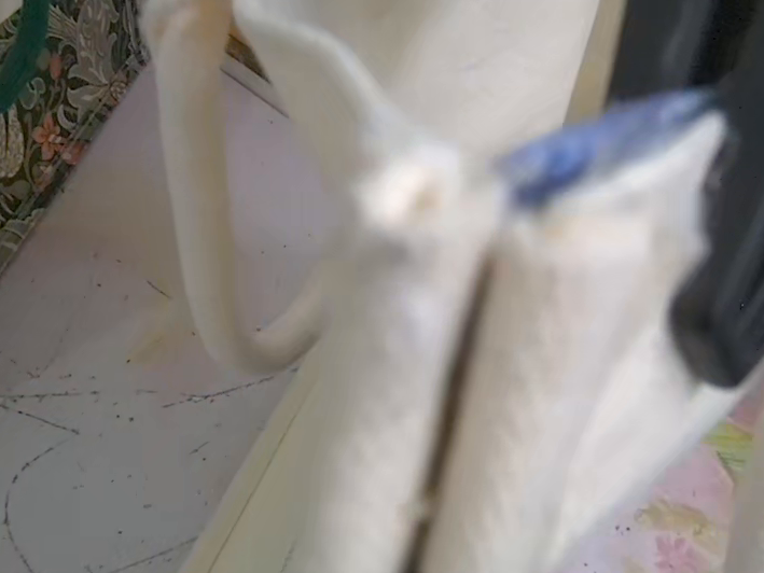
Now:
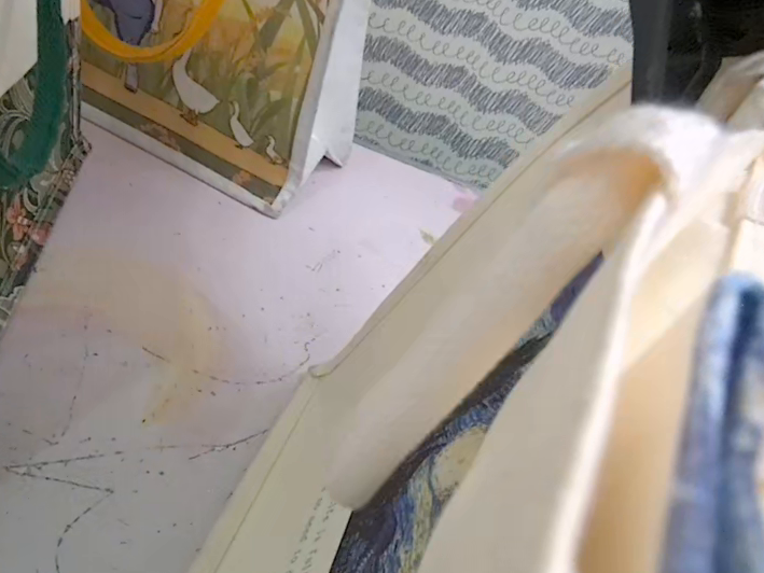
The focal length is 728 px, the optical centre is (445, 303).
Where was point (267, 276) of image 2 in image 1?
[302, 208]
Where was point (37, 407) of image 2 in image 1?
[29, 336]
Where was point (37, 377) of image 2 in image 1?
[37, 305]
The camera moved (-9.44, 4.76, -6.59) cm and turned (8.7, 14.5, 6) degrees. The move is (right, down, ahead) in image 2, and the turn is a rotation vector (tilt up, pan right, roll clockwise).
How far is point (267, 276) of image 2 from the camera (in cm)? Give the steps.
In image 1: (302, 208)
Lens distortion: small
With the camera's turn undone = (302, 208) rotated by (-8.7, -14.5, -6) degrees = (94, 343)
Shift in x = 94 - 267 = -173 px
Pixels from centre = 94 - 445 = -351 px
Depth = (focal length · move right - pixels from centre · move ahead) / shift = (728 · (-9.44) - (-351) · (-6.59)) / (-173) = (-6872.32 - 2313.09) / (-173) = -9185.41 / (-173) = 53.1 cm
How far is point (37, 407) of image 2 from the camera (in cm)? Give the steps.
In image 1: (29, 336)
Lens distortion: small
With the camera's turn undone = (29, 336) rotated by (-8.7, -14.5, -6) degrees = (-267, 534)
Shift in x = -267 - 37 = -304 px
Pixels from centre = -267 - 445 = -712 px
Depth = (focal length · move right - pixels from centre · move ahead) / shift = (728 · (-9.44) - (-712) · (-6.59)) / (-304) = (-6872.32 - 4692.08) / (-304) = -11564.4 / (-304) = 38.0 cm
